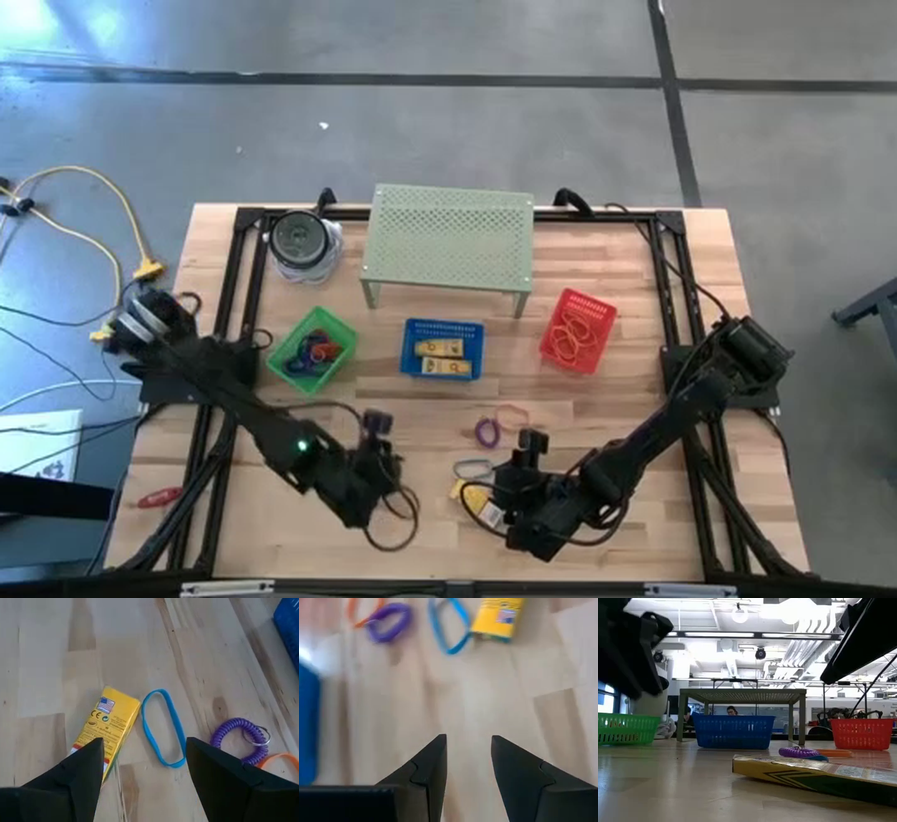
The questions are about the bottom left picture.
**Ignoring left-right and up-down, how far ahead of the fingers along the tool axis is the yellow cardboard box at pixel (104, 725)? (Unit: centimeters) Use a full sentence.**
Measured along the approach axis, the fingertips are short of the yellow cardboard box at pixel (104, 725) by 6.4 centimeters.

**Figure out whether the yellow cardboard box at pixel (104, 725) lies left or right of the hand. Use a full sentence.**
Relative to my fingers, the yellow cardboard box at pixel (104, 725) is on my left.

